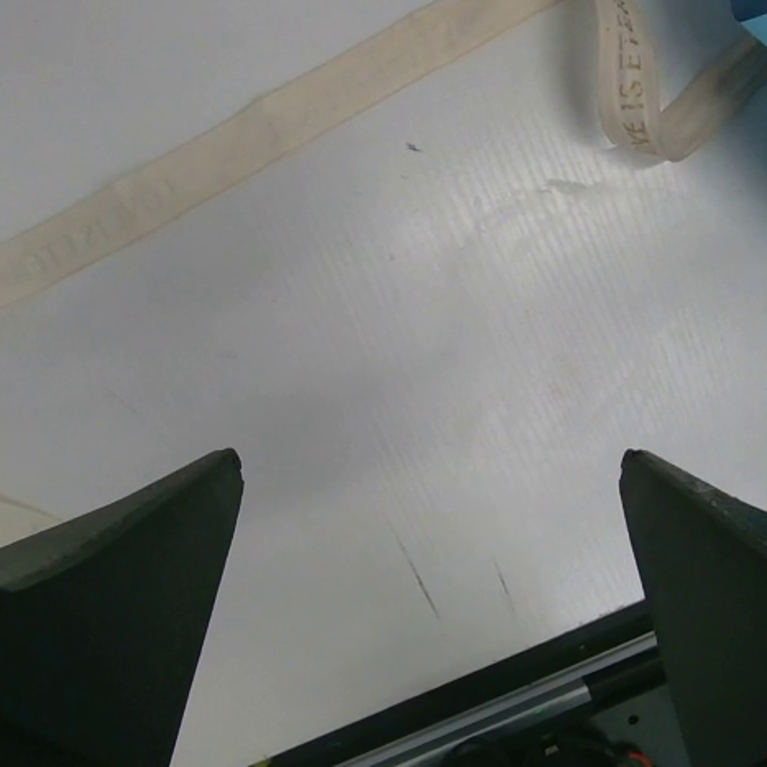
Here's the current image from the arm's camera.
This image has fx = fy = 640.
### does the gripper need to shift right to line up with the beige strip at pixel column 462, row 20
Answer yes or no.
Yes.

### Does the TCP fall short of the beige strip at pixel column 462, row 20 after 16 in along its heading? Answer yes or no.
No.

